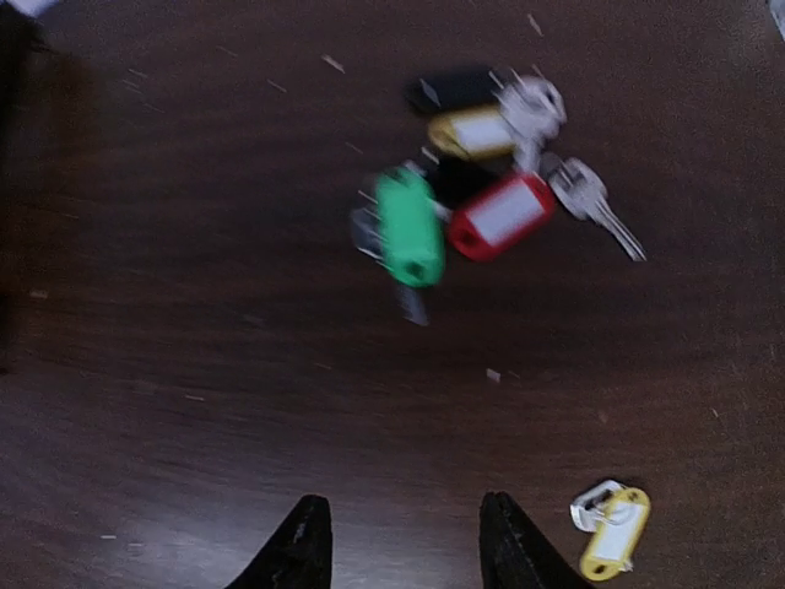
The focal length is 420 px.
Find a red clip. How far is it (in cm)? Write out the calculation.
Position in the image: (516, 205)
Edges: (483, 191), (518, 240)
Size in the image = sqrt((518 - 483)**2 + (240 - 191)**2) = 60 px
True size ~ 2.8 cm
Depth = focal length * true size / size in the image = 420 * 2.8 / 60 = 19.6 cm
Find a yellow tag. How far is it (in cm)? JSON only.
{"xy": [620, 528], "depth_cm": 15.8}
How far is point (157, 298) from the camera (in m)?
0.20
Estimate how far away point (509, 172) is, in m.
0.20
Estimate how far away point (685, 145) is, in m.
0.19
